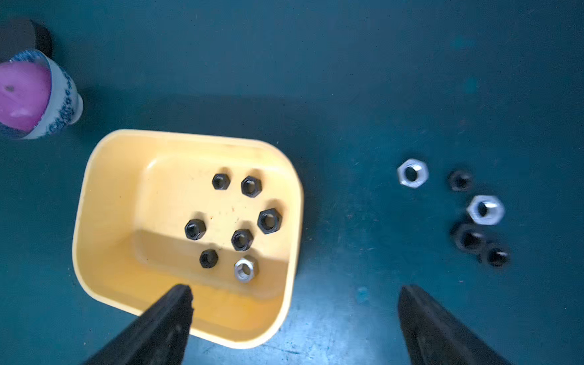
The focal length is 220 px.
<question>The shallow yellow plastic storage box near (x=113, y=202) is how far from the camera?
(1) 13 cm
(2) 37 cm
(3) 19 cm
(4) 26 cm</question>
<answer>(4) 26 cm</answer>
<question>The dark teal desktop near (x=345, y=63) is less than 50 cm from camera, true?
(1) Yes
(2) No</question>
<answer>(1) Yes</answer>
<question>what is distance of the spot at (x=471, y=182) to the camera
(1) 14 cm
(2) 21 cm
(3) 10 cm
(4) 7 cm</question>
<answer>(2) 21 cm</answer>
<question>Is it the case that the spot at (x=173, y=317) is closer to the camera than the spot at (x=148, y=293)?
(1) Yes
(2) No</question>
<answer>(1) Yes</answer>
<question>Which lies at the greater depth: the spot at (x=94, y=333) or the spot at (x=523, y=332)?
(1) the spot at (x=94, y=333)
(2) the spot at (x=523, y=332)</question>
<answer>(1) the spot at (x=94, y=333)</answer>
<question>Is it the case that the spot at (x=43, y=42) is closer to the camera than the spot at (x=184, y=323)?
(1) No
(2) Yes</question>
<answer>(1) No</answer>
